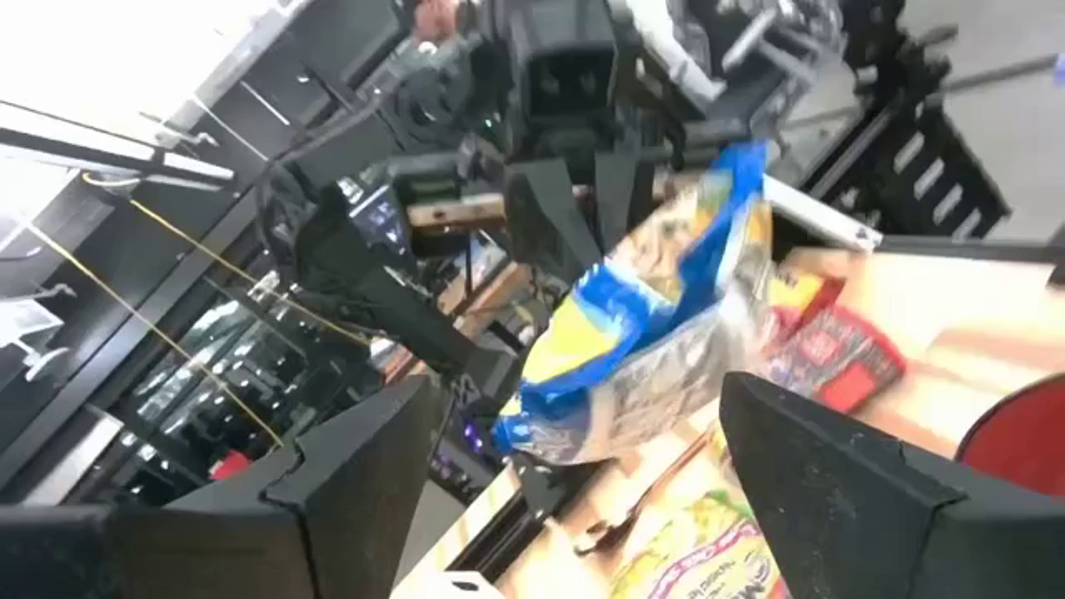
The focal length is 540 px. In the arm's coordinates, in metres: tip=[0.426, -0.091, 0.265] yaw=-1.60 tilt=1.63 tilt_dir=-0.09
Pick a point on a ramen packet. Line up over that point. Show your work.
Ramen packet: at (659, 315)
Going straight down, the gripper lands: below the image
Gap right in the image ≈ 0.020 m
Gap up in the image ≈ 0.046 m
Image right, in the arm's axes = (cos(yaw), sin(yaw)) = (cos(-1.60), sin(-1.60)) = (-0.029, -1.000)
Image up, in the arm's axes = (-sin(yaw), cos(yaw)) = (1.000, -0.029)
Move = gap right · image right + gap up · image up = 0.020 · (-0.029, -1.000) + 0.046 · (1.000, -0.029) = (0.045, -0.021) m
Goal = tip + move = (0.426, -0.091) + (0.045, -0.021) = (0.471, -0.112) m
Length of the move = √(0.045² + (-0.021)²) = 0.050 m
Lined up before the move (within 0.02 m)? 0.050 ≥ 0.02, so no
